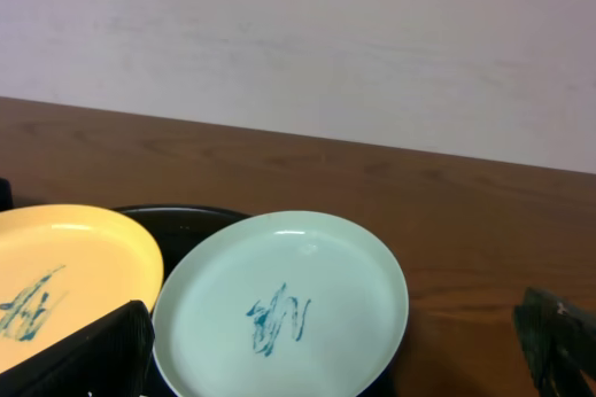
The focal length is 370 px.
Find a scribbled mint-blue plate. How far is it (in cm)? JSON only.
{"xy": [283, 309], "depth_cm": 27.7}
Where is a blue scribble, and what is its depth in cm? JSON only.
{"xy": [20, 309], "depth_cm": 26.1}
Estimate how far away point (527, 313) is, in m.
0.091
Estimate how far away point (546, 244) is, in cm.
42.1
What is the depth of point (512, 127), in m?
0.573
